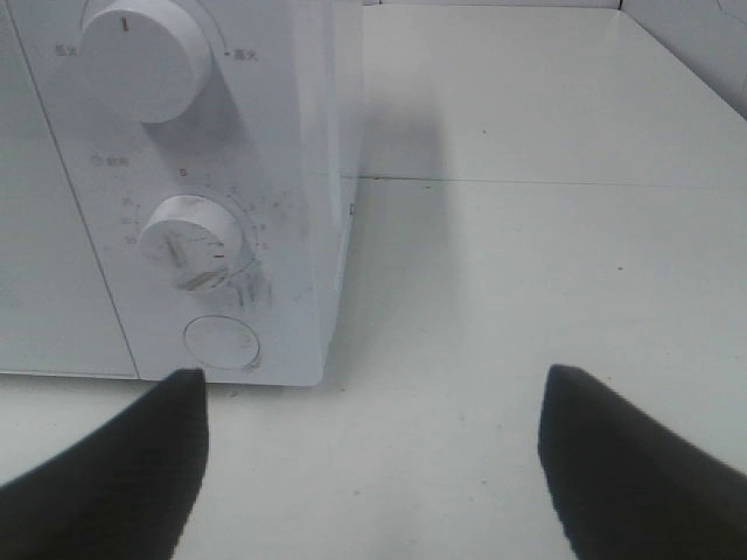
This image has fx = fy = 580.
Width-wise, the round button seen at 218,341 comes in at 0.035 m.
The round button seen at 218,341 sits 0.276 m from the camera.
